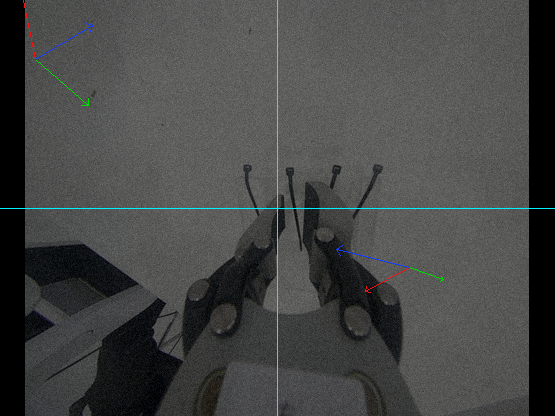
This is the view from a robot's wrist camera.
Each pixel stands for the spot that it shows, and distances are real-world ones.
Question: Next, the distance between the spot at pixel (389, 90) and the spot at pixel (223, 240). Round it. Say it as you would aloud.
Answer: eight inches

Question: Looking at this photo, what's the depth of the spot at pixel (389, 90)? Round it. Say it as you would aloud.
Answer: five inches

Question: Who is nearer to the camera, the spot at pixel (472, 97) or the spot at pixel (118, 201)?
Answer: the spot at pixel (472, 97)

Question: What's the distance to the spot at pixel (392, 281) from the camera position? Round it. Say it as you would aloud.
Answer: seven inches

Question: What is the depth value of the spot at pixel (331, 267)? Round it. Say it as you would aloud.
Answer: three inches

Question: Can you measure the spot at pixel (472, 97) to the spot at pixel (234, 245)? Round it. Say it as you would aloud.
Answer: nine inches

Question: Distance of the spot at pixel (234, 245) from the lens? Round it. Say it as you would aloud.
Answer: eight inches

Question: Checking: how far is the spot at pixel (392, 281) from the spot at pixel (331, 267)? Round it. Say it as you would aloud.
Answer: five inches

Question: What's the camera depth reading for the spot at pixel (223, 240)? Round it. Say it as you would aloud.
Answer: eight inches

